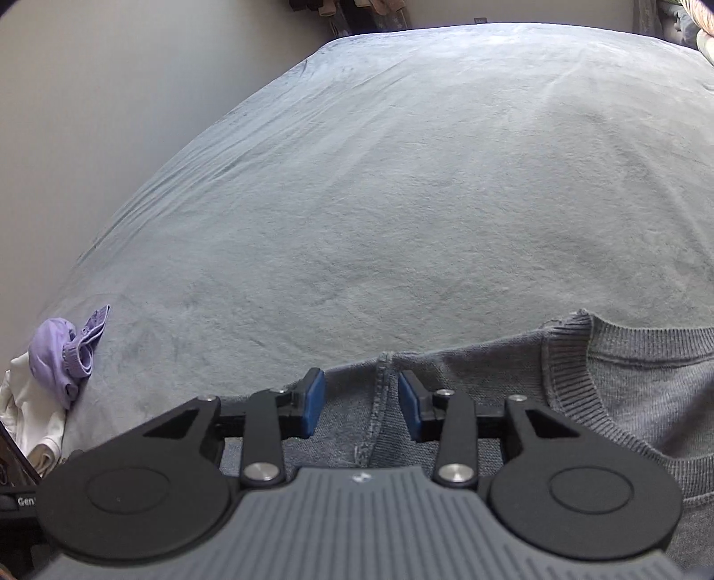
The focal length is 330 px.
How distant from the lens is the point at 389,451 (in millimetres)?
142

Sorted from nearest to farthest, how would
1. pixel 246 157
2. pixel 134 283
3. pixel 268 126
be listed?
pixel 134 283, pixel 246 157, pixel 268 126

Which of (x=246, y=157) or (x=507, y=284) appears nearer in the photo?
(x=507, y=284)

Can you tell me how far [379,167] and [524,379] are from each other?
10.47 inches

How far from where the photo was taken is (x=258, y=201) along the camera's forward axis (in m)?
0.386

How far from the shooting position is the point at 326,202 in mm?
326

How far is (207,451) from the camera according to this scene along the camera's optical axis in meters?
0.066

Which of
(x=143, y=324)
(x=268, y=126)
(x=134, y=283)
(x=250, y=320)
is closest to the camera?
(x=250, y=320)

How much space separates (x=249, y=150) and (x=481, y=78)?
16.86 inches

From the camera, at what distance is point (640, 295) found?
6.04 inches

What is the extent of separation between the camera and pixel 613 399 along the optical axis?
0.420ft

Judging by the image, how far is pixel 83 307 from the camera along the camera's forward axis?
0.446 metres

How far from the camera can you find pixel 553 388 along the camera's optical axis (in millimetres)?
144

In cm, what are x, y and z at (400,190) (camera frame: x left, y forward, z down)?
(-3.8, 29.7, -9.9)

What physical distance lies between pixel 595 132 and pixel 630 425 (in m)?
0.309

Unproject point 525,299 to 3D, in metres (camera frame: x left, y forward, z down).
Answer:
(-0.103, 0.187, 0.002)

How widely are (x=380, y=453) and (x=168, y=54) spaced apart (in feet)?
5.592

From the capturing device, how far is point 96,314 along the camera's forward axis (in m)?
0.380

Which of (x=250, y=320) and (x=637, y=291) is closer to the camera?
(x=637, y=291)

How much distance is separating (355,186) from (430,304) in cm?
17.3

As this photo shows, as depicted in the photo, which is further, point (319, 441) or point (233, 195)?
point (233, 195)

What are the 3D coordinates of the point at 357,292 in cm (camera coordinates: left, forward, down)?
(0.1, 23.8, -0.3)

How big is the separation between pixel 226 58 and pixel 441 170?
162.9cm
